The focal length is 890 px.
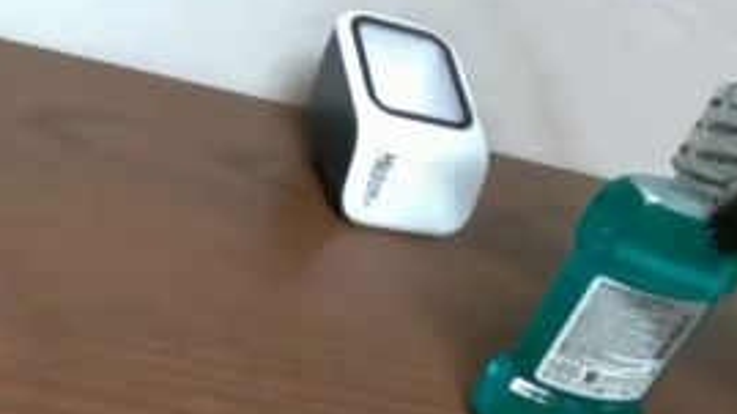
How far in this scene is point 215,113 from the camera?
56.6cm

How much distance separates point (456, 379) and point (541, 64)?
31.0 centimetres

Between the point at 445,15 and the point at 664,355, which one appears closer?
the point at 664,355

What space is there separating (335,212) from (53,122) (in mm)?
164

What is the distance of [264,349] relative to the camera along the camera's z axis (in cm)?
38.8

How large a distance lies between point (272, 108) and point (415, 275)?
0.585 feet

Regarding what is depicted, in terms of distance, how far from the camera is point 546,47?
655 mm

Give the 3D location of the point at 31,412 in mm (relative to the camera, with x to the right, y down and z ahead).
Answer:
(-120, 73, 305)

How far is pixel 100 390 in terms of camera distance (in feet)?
1.076

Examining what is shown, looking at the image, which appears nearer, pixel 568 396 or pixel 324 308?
pixel 568 396

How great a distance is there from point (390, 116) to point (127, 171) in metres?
0.145

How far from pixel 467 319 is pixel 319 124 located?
6.40 inches

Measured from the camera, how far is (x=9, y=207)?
40.3 cm

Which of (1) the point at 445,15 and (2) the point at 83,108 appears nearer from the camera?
(2) the point at 83,108

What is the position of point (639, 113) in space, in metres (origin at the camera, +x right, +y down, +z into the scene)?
(0.208, -0.070, 0.708)

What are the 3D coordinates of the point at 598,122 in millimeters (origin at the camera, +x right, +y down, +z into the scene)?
(175, -63, 700)

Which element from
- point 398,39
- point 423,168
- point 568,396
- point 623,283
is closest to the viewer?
point 623,283

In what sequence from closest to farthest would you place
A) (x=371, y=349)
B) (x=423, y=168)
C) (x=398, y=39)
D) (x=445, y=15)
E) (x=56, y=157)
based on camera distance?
1. (x=371, y=349)
2. (x=56, y=157)
3. (x=423, y=168)
4. (x=398, y=39)
5. (x=445, y=15)

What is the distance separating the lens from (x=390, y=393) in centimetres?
39.6

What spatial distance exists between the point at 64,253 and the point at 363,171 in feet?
0.565

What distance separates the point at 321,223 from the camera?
50.2cm

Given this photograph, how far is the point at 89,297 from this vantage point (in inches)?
14.61

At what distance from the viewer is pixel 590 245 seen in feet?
1.162
